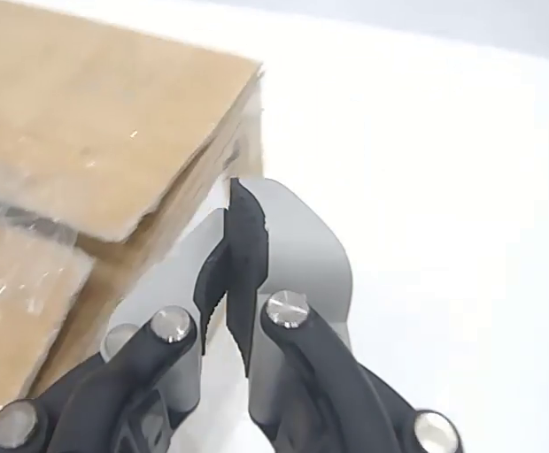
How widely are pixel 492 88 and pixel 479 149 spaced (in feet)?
0.26

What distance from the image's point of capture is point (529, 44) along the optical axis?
1416mm

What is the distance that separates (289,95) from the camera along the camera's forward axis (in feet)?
1.38

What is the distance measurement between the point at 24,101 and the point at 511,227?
35.0cm

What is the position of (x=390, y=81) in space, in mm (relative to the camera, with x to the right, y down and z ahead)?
(114, -144, 427)

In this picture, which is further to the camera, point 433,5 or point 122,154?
point 433,5

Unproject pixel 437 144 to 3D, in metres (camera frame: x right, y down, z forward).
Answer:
(0.145, -0.073, 0.389)

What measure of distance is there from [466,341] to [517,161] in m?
0.17

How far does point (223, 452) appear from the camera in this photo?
0.886 feet

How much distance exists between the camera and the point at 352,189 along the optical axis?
36.6 cm

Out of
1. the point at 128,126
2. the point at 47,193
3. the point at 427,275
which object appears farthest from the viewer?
the point at 427,275

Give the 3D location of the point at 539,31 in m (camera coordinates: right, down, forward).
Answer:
(0.901, -0.663, 1.447)

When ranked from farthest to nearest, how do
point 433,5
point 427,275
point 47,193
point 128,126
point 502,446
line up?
point 433,5 → point 427,275 → point 502,446 → point 128,126 → point 47,193

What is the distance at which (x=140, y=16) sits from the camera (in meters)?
0.48

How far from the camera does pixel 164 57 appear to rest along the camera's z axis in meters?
0.20

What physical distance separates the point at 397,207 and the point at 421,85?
147 mm

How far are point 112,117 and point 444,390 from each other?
0.27 meters

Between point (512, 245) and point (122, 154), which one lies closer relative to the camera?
point (122, 154)

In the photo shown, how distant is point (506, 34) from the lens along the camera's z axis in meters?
1.43

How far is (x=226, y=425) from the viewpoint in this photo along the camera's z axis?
27.8 cm

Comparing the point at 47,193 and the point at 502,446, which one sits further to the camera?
the point at 502,446

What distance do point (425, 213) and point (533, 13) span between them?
156.9cm

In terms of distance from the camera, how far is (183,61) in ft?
0.65
